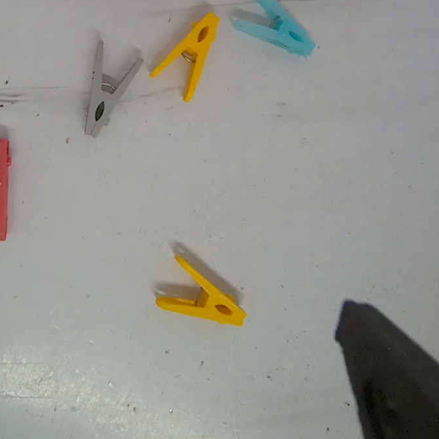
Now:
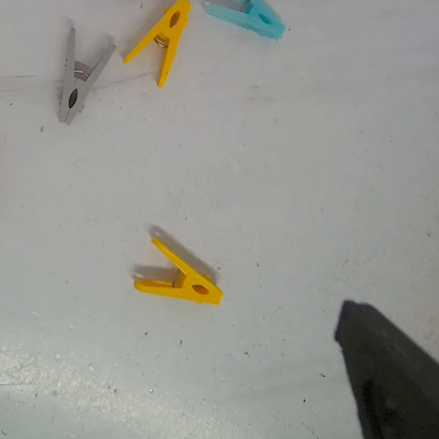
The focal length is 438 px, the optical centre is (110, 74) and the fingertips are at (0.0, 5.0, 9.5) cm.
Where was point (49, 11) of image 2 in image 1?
[77, 24]
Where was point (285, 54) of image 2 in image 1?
[314, 72]
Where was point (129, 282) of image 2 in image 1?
[151, 299]
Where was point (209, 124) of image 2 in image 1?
[235, 141]
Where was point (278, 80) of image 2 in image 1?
[307, 99]
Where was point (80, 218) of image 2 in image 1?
[104, 231]
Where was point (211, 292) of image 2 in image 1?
[234, 312]
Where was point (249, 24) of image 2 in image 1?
[278, 41]
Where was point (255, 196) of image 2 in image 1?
[281, 216]
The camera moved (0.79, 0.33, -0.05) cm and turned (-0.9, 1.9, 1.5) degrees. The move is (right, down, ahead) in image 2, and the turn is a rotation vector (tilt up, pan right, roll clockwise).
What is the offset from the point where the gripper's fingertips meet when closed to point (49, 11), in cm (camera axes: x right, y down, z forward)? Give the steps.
Same point in image 1: (77, 24)
Lens distortion: small
Corrected for the turn = (77, 24) rotated by (0.9, -1.9, -1.5) degrees = (61, 18)
Disparity in x = 61 - 49 = 12 px
Pixels from centre = 61 - 110 = -49 px
Depth = (focal length · move right - pixels from centre · move ahead) / disparity = (438 · 0.79 - (-49) · (-0.05)) / 12 = (346.02 - 2.45) / 12 = 343.57 / 12 = 28.6 cm
Right of the camera ≈ -4.0 cm
Down from the camera ≈ -3.9 cm
From the fingertips = (right, down, depth) - fingertips = (-4.0, -3.9, 28.6) - (0.0, 5.0, 9.5) = (-4.0, -8.9, 19.1) cm
Between the fingers? no
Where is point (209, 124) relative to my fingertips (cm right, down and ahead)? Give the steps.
Same point in image 1: (235, 141)
Lens distortion: small
Corrected for the turn = (235, 141) rotated by (0.9, -1.9, -1.5) degrees = (221, 130)
Disparity in x = 221 - 209 = 12 px
Pixels from centre = 221 - 110 = 111 px
Depth = (focal length · move right - pixels from centre · move ahead) / disparity = (438 · 0.79 - 111 · (-0.05)) / 12 = (346.02 - (-5.55)) / 12 = 351.57 / 12 = 29.3 cm
Right of the camera ≈ 6.6 cm
Down from the camera ≈ 3.1 cm
From the fingertips = (right, down, depth) - fingertips = (6.6, 3.1, 29.3) - (0.0, 5.0, 9.5) = (6.6, -1.9, 19.8) cm
Between the fingers? no
